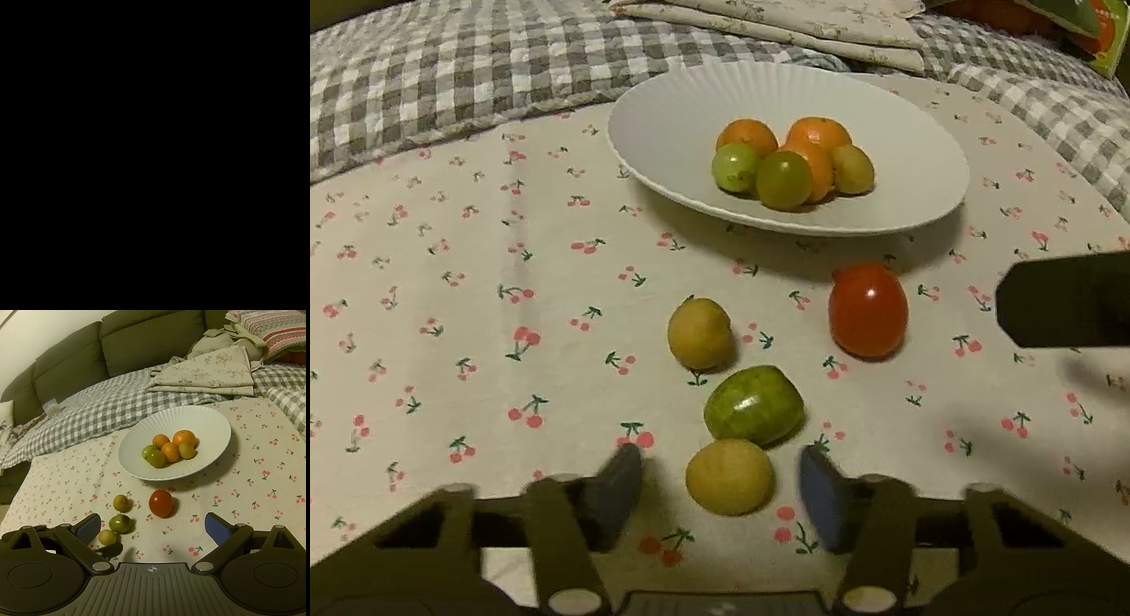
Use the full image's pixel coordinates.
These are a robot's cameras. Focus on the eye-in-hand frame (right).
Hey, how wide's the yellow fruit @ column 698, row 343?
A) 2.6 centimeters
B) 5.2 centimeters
A) 2.6 centimeters
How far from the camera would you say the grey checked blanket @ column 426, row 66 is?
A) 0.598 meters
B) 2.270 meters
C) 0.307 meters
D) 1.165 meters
C) 0.307 meters
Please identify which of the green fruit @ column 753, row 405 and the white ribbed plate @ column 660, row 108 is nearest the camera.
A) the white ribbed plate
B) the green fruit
B) the green fruit
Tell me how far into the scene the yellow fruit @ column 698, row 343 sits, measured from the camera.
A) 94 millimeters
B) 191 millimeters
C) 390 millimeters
B) 191 millimeters
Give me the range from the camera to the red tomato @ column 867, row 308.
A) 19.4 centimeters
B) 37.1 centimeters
A) 19.4 centimeters
